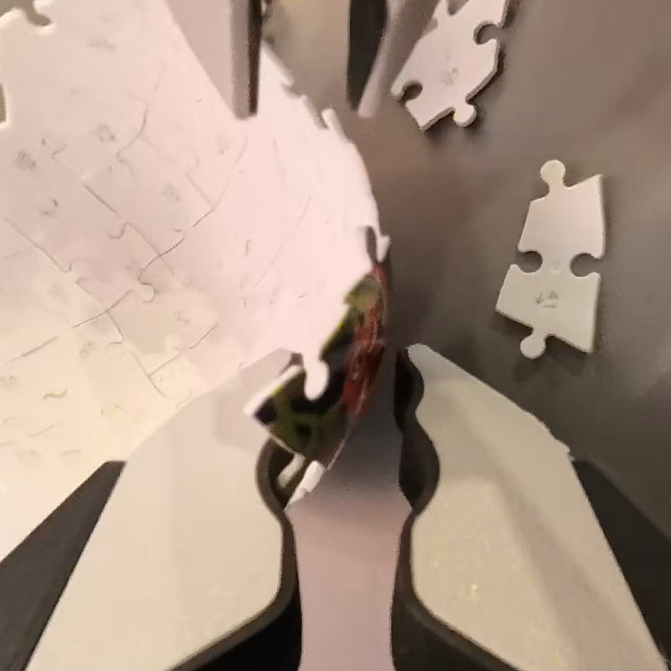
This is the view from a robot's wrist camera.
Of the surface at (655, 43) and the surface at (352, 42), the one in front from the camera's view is the surface at (352, 42).
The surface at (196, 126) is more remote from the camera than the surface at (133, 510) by 70 mm.
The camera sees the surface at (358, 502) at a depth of 167 mm.
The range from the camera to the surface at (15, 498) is 149 mm.
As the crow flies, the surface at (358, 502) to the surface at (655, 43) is 133 mm.
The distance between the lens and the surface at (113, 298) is 172 mm.
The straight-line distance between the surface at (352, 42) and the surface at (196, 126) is 57 mm.
